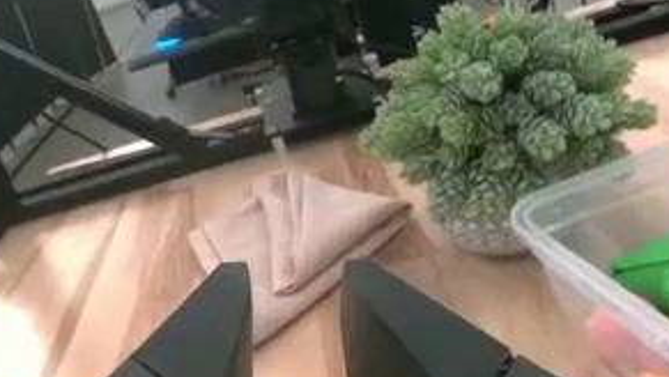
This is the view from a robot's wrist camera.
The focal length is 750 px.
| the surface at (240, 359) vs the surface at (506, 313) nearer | The surface at (240, 359) |
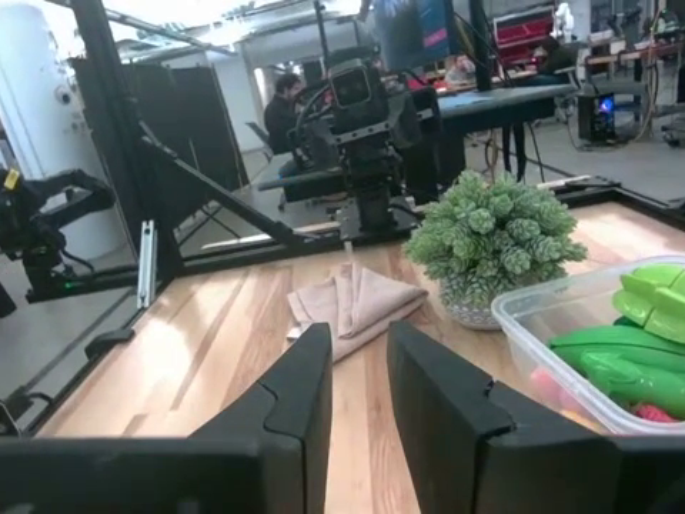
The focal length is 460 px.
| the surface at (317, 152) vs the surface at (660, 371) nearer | The surface at (660, 371) |
